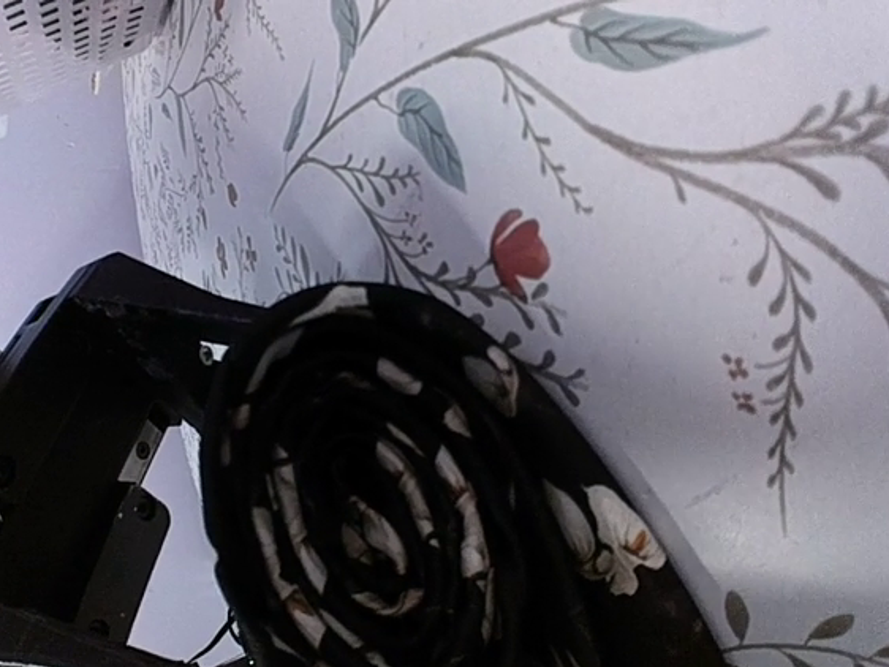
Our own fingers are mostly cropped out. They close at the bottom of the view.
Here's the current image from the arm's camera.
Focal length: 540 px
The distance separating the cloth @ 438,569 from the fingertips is 2.8 centimetres.
